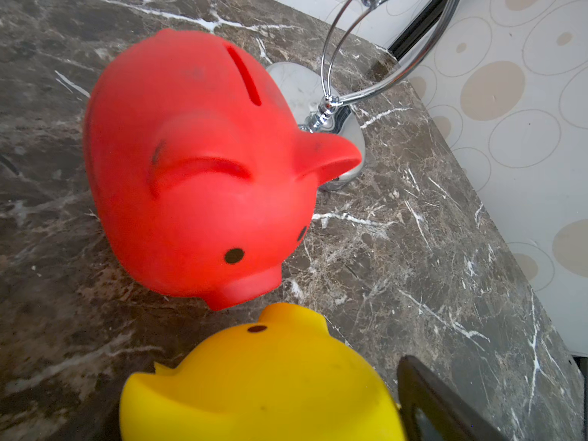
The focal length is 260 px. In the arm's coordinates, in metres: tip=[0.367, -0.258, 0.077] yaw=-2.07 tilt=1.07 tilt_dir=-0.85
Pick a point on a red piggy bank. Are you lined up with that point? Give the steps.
Red piggy bank: pixel (206, 171)
Spot straight below the gripper: (273, 370)
Offset right in the image ≈ -0.041 m
Offset up in the image ≈ 0.050 m
Image right, in the arm's axes = (cos(yaw), sin(yaw)) = (cos(-2.07), sin(-2.07)) = (-0.479, -0.878)
Image up, in the arm's axes = (-sin(yaw), cos(yaw)) = (0.878, -0.479)
Move = offset right × image right + offset up × image up = -0.041 × (-0.479, -0.878) + 0.050 × (0.878, -0.479) = (0.064, 0.012) m
New position = tip + move = (0.367, -0.258) + (0.064, 0.012) = (0.431, -0.246) m
Length of the move = √(0.064² + 0.012²) = 0.065 m
Lined up (within 0.02 m)? 0.065 ≥ 0.02, so no
